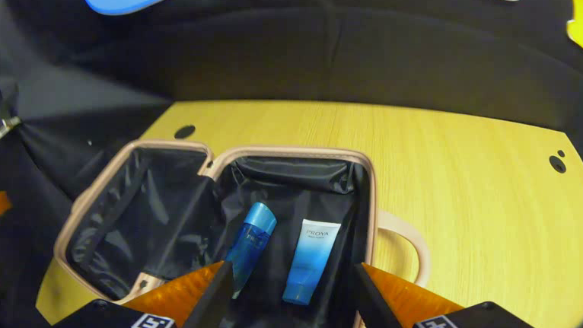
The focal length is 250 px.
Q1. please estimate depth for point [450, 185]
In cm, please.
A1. 34.0cm

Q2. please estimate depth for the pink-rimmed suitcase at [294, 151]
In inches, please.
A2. 13.2in

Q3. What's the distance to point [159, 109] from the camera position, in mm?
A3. 571mm

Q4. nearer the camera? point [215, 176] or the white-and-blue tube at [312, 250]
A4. the white-and-blue tube at [312, 250]

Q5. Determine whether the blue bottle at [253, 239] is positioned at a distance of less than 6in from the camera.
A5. no

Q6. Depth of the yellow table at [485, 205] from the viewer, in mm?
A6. 297mm

